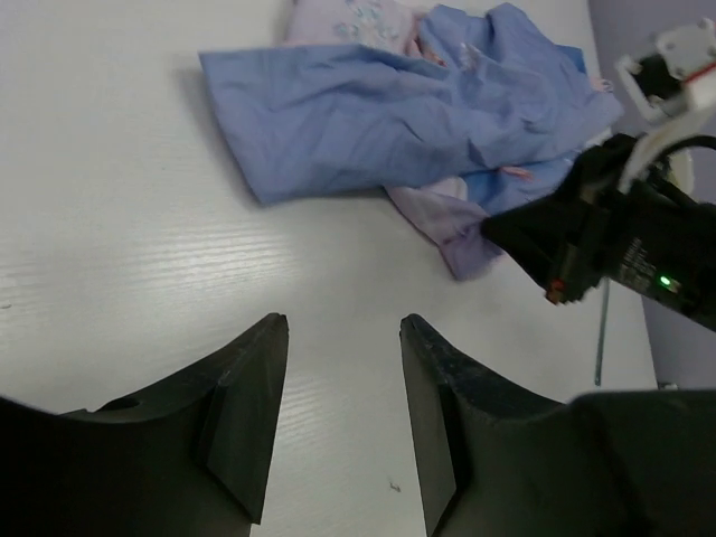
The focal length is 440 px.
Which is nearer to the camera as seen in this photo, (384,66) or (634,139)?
(634,139)

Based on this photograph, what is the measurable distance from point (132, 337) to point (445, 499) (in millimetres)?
194

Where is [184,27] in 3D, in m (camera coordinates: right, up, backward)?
(-0.104, 0.145, -0.254)

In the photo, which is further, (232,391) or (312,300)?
(312,300)

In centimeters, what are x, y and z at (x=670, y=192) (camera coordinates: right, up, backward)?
(17.4, 4.6, -24.4)

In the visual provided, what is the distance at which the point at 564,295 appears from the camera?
0.285 m

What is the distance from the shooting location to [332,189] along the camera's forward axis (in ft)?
0.998

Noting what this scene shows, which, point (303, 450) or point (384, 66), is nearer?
point (303, 450)

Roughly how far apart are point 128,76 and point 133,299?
120 millimetres

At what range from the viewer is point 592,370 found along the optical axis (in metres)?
0.526

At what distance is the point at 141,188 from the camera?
23.2 centimetres

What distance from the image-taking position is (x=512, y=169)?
42.3 cm

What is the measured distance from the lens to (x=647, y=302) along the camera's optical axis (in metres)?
0.694

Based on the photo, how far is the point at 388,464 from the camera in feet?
1.046

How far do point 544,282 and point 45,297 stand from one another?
296 millimetres

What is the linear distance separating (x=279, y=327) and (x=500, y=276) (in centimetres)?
33.7

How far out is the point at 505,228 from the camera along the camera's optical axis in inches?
13.09
